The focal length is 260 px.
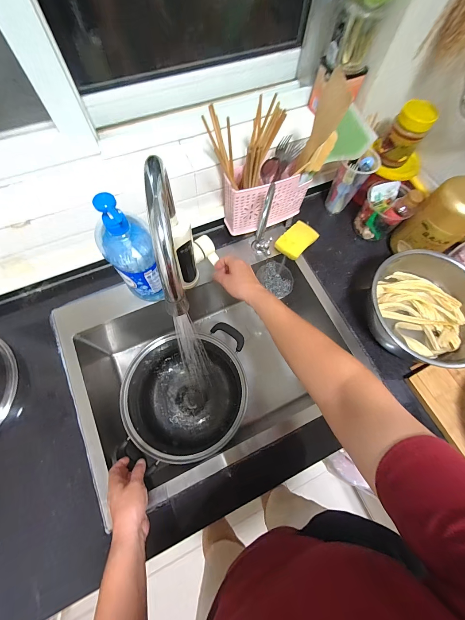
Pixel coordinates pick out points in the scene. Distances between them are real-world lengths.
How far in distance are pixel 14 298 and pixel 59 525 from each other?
1.509ft

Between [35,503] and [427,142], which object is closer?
[35,503]

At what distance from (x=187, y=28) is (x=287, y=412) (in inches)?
39.04

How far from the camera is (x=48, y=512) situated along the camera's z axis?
0.460 m

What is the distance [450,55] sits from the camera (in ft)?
1.586

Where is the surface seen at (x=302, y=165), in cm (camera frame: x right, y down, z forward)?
(13.8, -28.3, 51.4)

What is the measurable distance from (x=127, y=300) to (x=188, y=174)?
346 millimetres

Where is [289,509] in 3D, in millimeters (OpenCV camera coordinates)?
(120, 418, 549)

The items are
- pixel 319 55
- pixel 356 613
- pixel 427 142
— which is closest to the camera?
pixel 356 613

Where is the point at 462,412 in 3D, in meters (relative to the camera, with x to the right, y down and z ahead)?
(0.455, 0.204, 0.518)

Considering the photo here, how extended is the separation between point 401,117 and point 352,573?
2.464 ft

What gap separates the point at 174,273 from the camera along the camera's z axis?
27.9 cm

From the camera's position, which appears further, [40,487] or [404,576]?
[40,487]

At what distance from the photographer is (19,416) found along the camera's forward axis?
0.517 m

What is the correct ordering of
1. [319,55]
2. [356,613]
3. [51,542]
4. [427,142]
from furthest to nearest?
[427,142] > [319,55] > [51,542] > [356,613]

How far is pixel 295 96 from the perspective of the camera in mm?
589

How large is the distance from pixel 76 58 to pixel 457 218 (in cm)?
90.5

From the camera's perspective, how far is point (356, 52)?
474mm

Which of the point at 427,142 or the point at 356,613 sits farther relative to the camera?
the point at 427,142

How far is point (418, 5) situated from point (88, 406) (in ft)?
3.015

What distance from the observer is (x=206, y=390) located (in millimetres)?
701

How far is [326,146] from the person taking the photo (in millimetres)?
503

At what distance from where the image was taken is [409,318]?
0.572m
